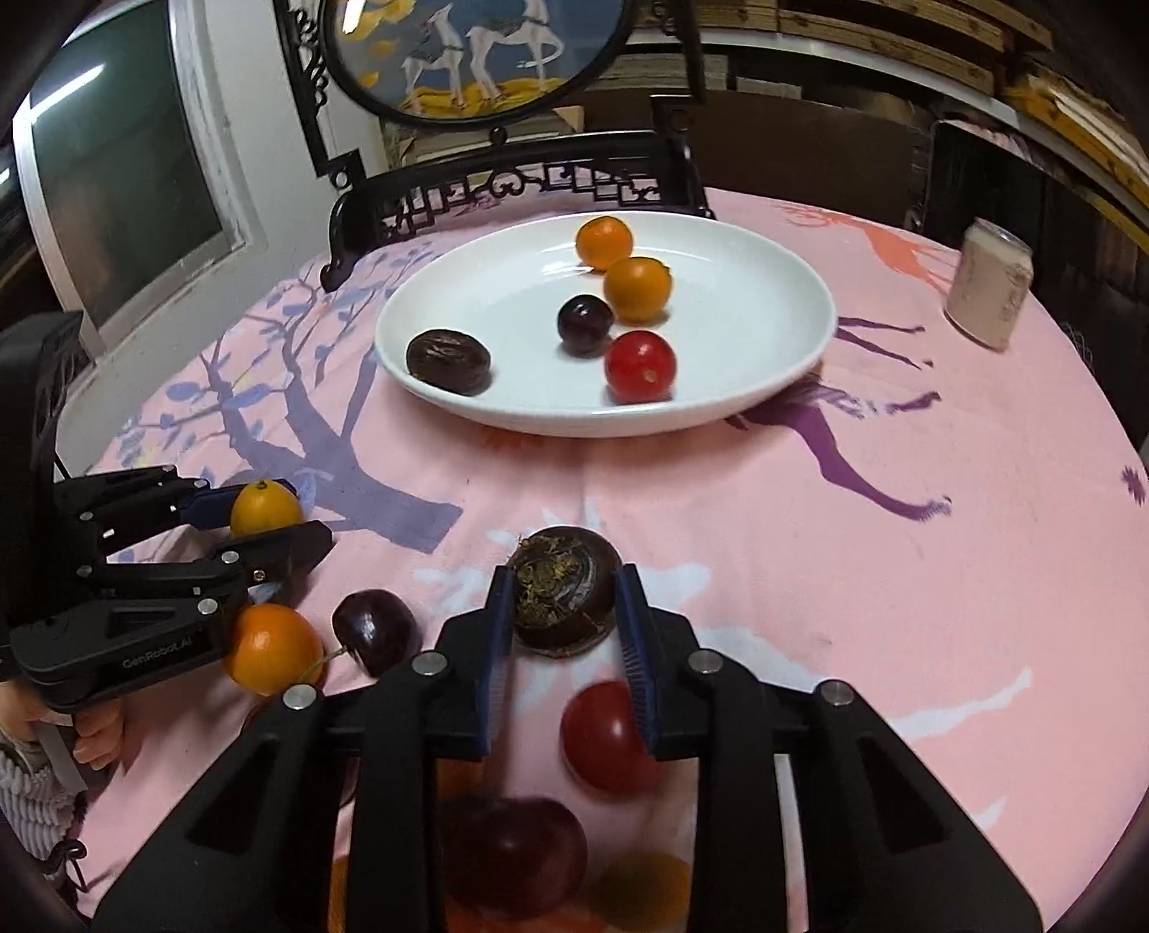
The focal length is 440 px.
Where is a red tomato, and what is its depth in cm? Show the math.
Pixel: (640, 361)
Edge pixels: (605, 366), (676, 366)
Apparent size = 676 - 605 = 71 px
Actual size ≈ 2.9 cm
Depth = focal length · actual size / apparent size = 440 · 2.9 / 71 = 18.0 cm
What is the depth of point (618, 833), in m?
0.091
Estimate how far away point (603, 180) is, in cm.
37.3
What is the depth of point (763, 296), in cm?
23.8
